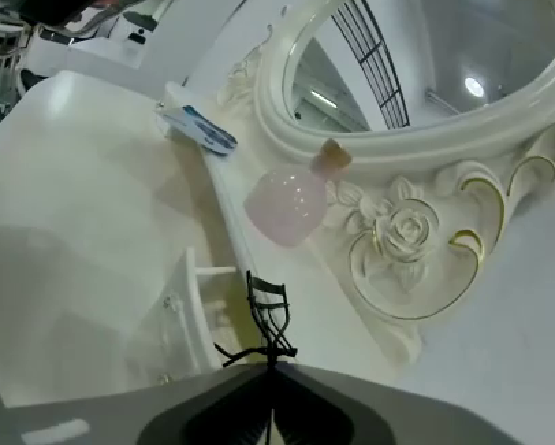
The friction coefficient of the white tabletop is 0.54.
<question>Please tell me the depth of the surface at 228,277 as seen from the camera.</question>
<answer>15.6 cm</answer>
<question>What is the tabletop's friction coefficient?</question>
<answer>The tabletop's friction coefficient is 0.54.</answer>
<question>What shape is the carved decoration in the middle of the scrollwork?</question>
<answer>It is shaped like a rose.</answer>
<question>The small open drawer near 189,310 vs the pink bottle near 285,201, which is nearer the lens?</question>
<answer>the small open drawer</answer>
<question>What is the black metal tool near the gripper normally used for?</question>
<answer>Curling eyelashes.</answer>
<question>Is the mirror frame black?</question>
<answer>No, it's white.</answer>
